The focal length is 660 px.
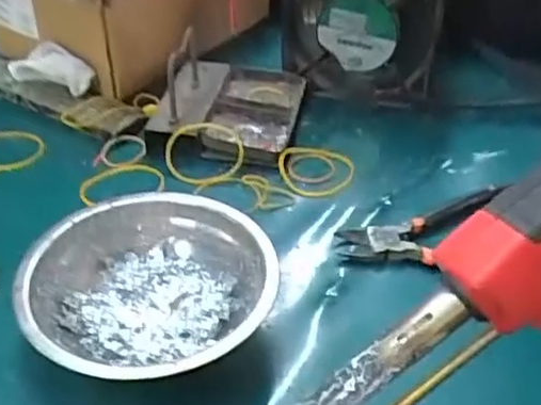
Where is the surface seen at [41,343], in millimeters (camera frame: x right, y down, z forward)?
(-103, 64, 297)

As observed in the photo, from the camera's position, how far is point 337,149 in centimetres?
48.7

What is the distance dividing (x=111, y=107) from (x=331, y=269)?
238mm

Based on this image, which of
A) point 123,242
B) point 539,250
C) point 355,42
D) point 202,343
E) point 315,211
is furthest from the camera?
point 355,42

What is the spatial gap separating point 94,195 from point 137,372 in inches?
7.37

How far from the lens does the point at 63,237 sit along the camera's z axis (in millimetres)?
361

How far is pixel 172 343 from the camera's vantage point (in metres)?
0.339

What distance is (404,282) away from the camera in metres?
0.387

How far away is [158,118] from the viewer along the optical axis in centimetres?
51.1

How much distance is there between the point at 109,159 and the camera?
48.3 centimetres

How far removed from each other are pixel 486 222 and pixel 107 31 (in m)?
0.372

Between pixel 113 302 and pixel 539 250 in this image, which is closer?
pixel 539 250

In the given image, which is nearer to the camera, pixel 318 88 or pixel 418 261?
pixel 418 261

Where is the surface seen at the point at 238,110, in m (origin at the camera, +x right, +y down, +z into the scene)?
(-0.024, -0.070, 0.501)

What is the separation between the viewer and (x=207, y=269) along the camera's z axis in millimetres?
378

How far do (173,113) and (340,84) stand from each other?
148 millimetres

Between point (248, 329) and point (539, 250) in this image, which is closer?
point (539, 250)

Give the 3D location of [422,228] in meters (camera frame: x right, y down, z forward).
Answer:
(0.093, 0.016, 0.410)

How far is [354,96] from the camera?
535 mm

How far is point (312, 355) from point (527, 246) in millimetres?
178

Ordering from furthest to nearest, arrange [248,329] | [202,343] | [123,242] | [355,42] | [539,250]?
[355,42] → [123,242] → [202,343] → [248,329] → [539,250]

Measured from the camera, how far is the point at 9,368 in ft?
1.090

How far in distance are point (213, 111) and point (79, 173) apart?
0.109 m
